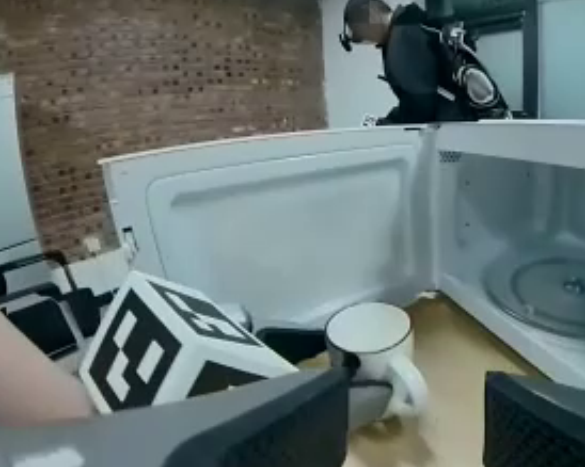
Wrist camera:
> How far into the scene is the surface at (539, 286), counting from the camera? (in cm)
32.0
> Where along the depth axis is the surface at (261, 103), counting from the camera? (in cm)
301.3
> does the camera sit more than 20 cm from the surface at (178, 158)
yes
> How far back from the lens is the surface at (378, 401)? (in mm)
229
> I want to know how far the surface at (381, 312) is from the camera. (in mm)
283
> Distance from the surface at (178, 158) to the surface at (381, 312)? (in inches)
8.7
